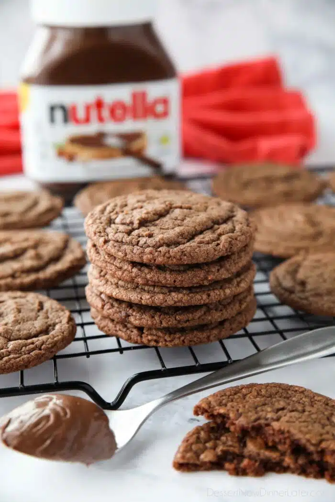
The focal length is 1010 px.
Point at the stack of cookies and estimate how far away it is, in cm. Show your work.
Location: (171, 268)
Opposite edges: (88, 253), (252, 282)
Size in pixels = √((252 - 88)² + (282 - 253)²) = 167 px
Physical size ≈ 7.1 cm
Distance from the camera = focal length × physical size / size in pixels = 1010 × 7.1 / 167 = 42.9 cm
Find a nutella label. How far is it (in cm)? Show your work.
Location: (99, 130)
Opposite edges: (22, 136), (179, 125)
Size in pixels = √((179 - 22)² + (136 - 125)²) = 157 px
Physical size ≈ 9.2 cm
Distance from the camera = focal length × physical size / size in pixels = 1010 × 9.2 / 157 = 59.2 cm
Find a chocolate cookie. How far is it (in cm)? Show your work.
Location: (169, 228)
Opposite edges: (84, 226), (252, 229)
Size in pixels = √((252 - 84)² + (229 - 226)²) = 168 px
Physical size ≈ 7.2 cm
Distance from the camera = focal length × physical size / size in pixels = 1010 × 7.2 / 168 = 43.3 cm
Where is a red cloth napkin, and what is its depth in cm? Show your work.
Location: (245, 116)
Opposite edges: (183, 103), (314, 129)
Size in pixels = √((314 - 183)² + (129 - 103)²) = 134 px
Physical size ≈ 9.2 cm
Distance from the camera = focal length × physical size / size in pixels = 1010 × 9.2 / 134 = 69.3 cm
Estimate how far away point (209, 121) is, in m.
0.675
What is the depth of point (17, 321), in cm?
43.0
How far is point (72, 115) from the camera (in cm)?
57.7
